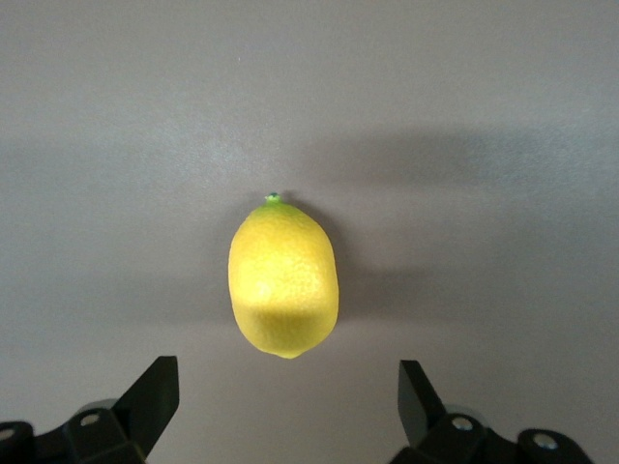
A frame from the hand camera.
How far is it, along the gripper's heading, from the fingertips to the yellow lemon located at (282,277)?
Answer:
about 2.3 cm
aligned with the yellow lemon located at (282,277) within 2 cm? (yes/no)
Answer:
no
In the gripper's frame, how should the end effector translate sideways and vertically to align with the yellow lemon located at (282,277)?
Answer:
0.4 cm to the left / 4.0 cm up
